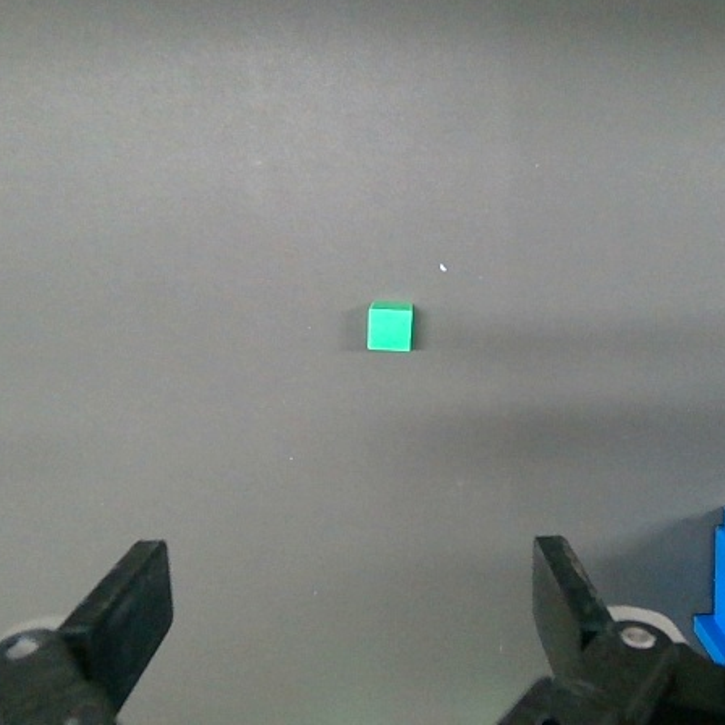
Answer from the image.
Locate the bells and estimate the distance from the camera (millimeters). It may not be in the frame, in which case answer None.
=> None
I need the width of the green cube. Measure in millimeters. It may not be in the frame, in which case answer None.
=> I'd estimate 40 millimeters.
